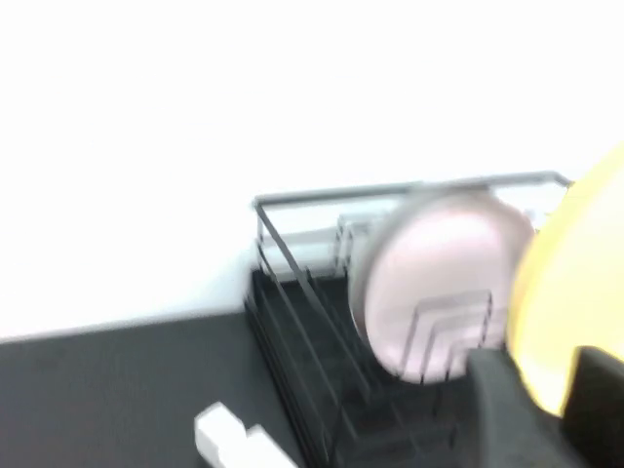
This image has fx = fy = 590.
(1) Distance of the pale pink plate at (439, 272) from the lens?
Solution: 56.9 centimeters
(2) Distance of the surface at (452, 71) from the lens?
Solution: 67.5 centimeters
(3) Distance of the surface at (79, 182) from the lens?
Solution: 57.7 centimeters
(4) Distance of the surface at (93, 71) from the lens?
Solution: 53.1 centimeters
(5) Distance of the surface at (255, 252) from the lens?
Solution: 69.4 centimeters
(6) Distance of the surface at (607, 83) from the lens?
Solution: 77.2 centimeters
